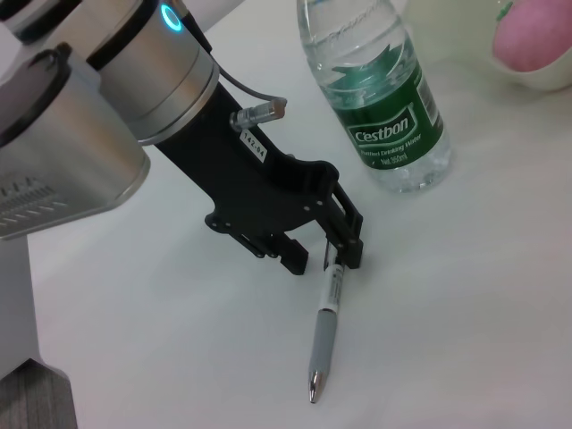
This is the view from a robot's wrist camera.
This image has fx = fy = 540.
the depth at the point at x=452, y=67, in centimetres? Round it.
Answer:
45 cm
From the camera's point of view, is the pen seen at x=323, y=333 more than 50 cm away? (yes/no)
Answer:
No
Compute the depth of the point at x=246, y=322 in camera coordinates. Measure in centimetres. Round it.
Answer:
37 cm
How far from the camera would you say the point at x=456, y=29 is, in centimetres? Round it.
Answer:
43 cm
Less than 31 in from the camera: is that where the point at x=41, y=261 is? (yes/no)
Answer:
Yes
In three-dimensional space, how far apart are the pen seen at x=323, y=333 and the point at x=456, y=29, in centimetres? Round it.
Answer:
26 cm
